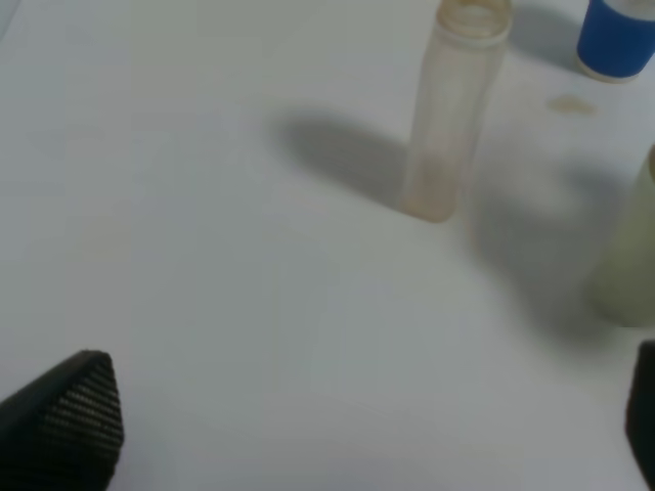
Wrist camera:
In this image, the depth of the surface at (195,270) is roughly 40 centimeters.
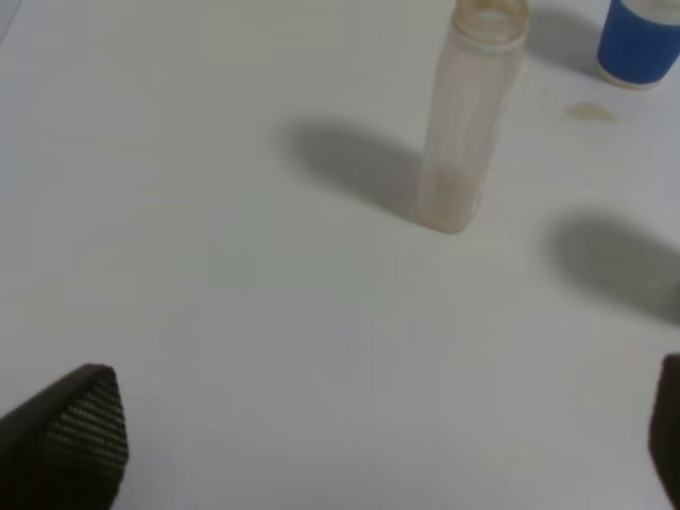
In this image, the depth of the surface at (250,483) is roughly 33 centimeters.
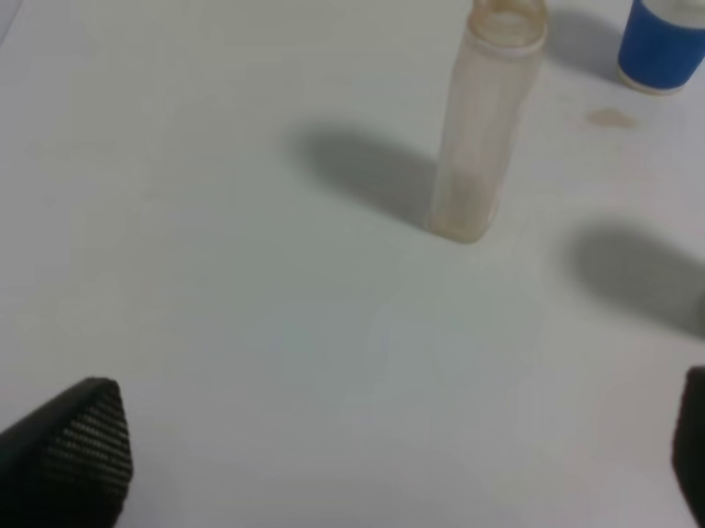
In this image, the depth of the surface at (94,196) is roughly 45 centimeters.
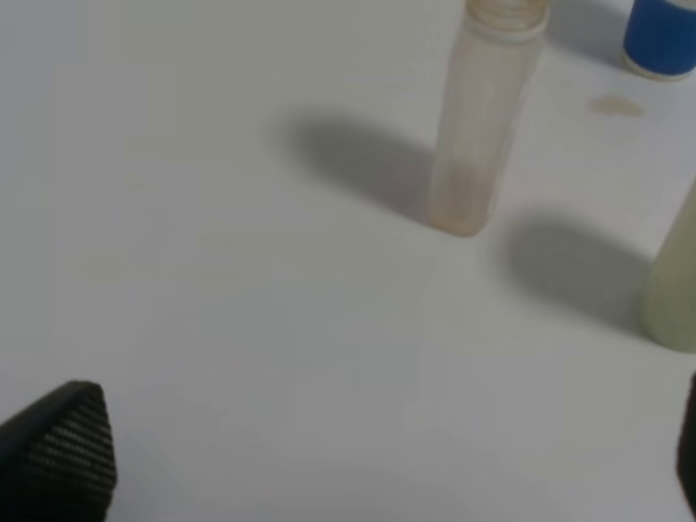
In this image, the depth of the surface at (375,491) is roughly 34 centimeters.
